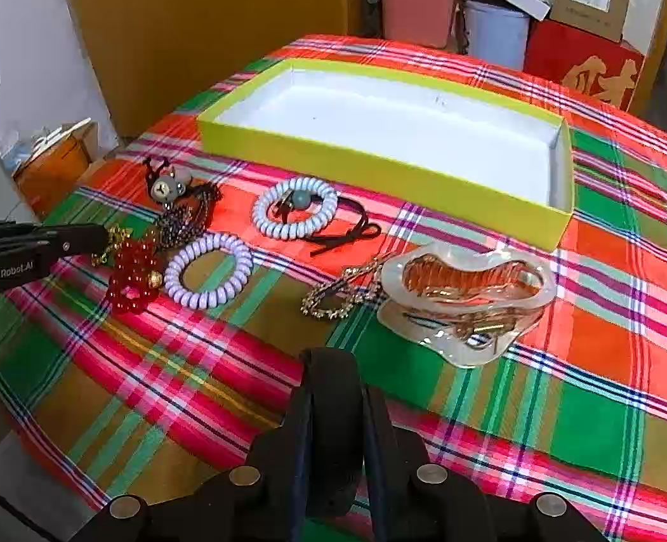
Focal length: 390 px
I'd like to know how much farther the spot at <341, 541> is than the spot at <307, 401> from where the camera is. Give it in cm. approximately 2.3 centimetres
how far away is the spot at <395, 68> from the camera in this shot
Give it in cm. approximately 42.2 centimetres
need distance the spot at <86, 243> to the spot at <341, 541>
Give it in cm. approximately 22.4 centimetres
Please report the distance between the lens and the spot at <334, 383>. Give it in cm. approximately 11.4 centimetres
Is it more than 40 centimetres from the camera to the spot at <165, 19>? yep
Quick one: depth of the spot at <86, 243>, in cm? approximately 21.6 centimetres
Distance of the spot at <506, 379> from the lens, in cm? approximately 17.5 centimetres
